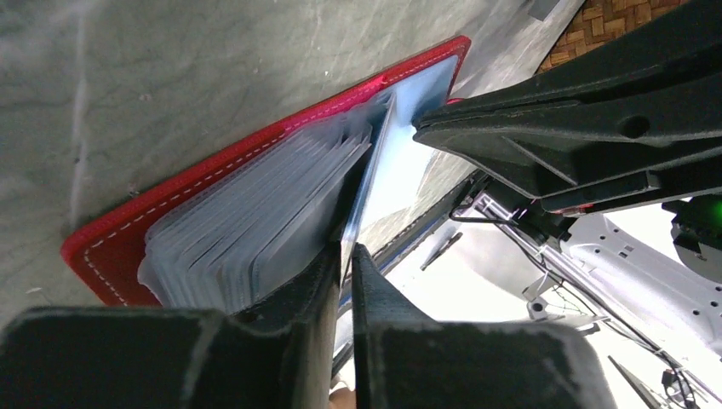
| the woven divider near column 608, row 17 side-to-side offset | 194 mm right |
| distance camera to the woven divider near column 608, row 17 | 279 mm |
